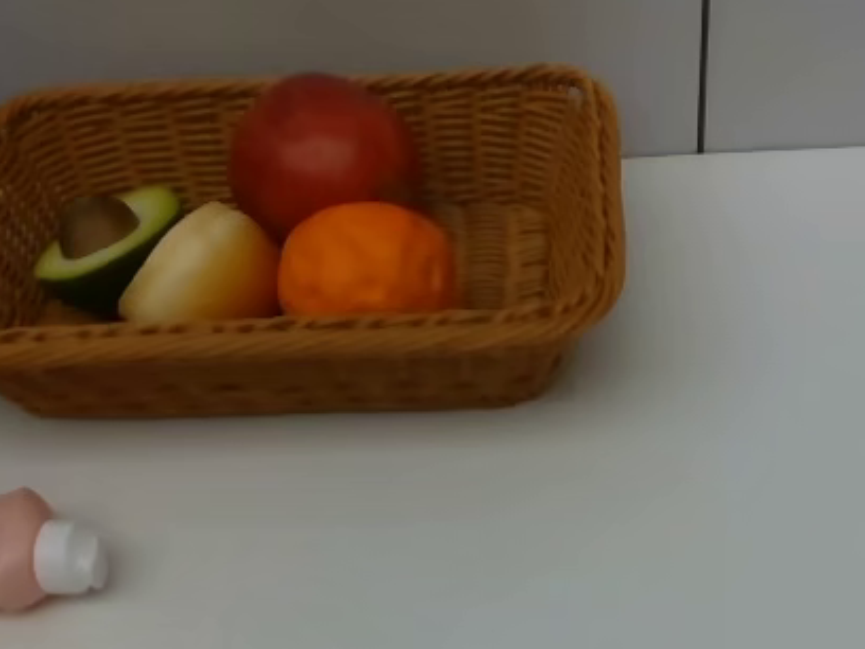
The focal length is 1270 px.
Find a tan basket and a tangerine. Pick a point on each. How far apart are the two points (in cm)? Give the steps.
Tan basket: pixel (518, 143), depth ≈ 61.2 cm
Tangerine: pixel (363, 257), depth ≈ 49.9 cm
Offset across the image ≈ 9.6 cm
Depth offset = 61.2 − 49.9 = 11.3 cm
Distance = √(offset across the image² + depth offset²) = √(9.6² + 11.3²) = 14.8 cm
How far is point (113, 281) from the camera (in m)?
0.539
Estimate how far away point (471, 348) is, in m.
0.468
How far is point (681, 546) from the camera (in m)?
0.476
